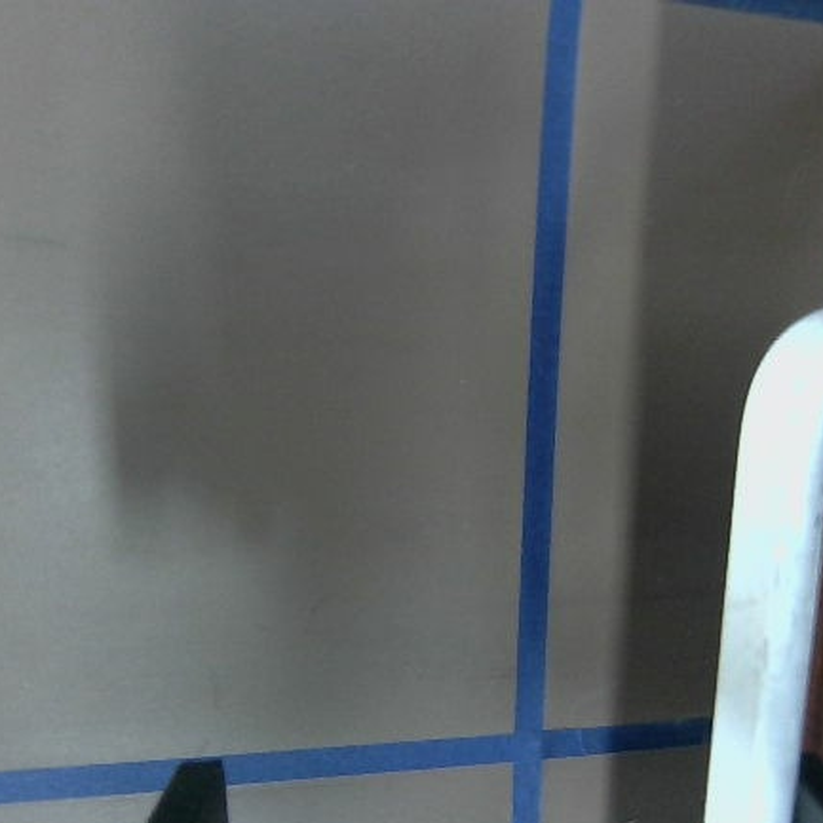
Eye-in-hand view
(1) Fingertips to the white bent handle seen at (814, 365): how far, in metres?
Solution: 0.090 metres.
